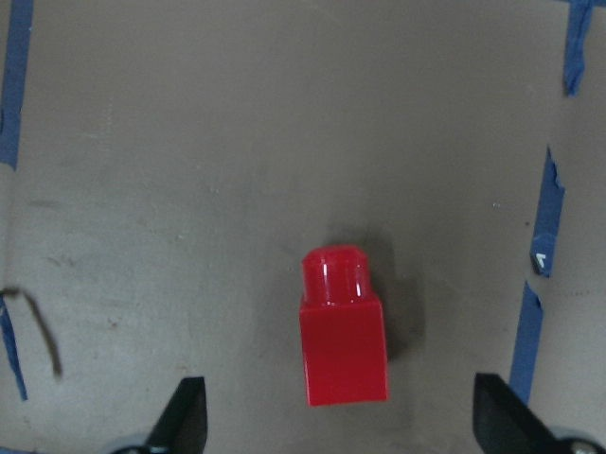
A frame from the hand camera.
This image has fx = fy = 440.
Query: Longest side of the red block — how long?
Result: Roughly 5.9 centimetres at its longest.
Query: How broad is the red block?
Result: Something like 3.0 centimetres.
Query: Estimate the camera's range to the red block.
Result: Roughly 16.3 centimetres.
